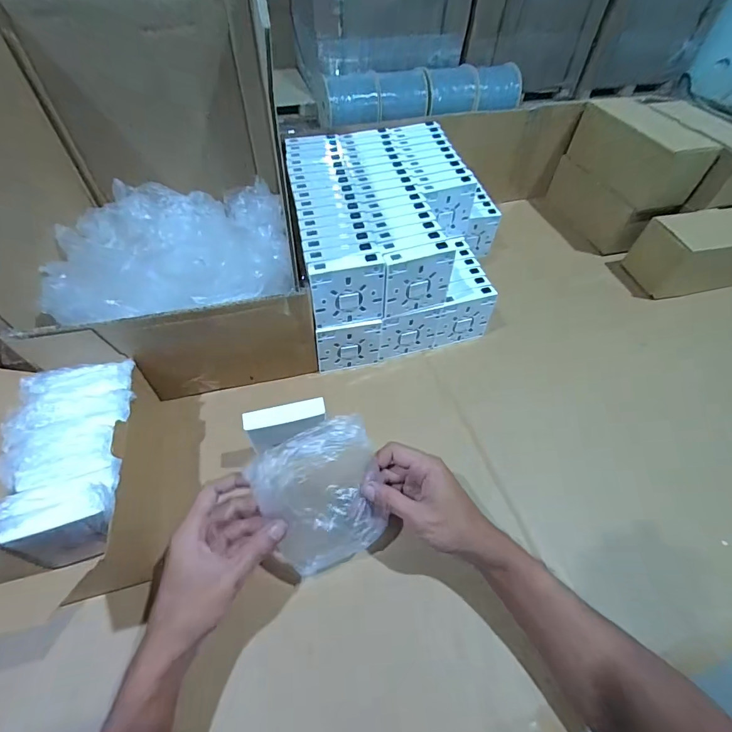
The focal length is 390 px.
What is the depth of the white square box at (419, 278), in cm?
47.6
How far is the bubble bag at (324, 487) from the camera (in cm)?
37.1
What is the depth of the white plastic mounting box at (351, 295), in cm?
46.2
